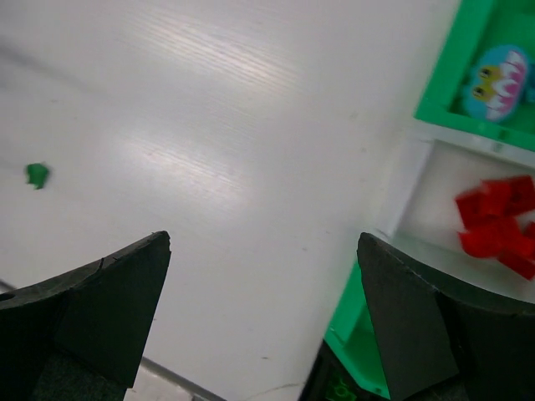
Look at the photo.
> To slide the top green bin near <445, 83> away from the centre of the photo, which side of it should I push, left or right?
left
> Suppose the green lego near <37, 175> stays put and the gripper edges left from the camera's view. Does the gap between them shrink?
yes
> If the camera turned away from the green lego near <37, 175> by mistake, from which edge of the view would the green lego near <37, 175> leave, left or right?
left
